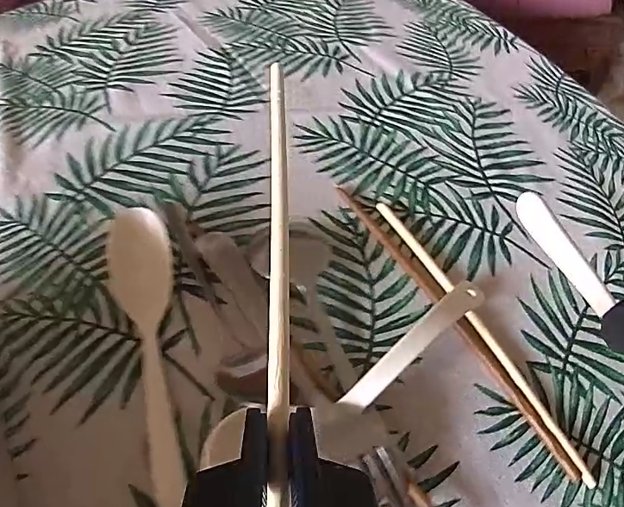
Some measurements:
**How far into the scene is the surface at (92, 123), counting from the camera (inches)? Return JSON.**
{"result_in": 13.7}

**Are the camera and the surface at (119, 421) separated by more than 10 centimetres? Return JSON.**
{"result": true}

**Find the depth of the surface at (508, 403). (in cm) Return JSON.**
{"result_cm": 23.6}

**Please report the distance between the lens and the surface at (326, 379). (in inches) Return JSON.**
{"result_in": 9.3}

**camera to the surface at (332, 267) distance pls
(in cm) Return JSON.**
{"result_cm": 28.0}

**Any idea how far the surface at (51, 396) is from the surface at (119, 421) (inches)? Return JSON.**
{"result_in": 1.4}

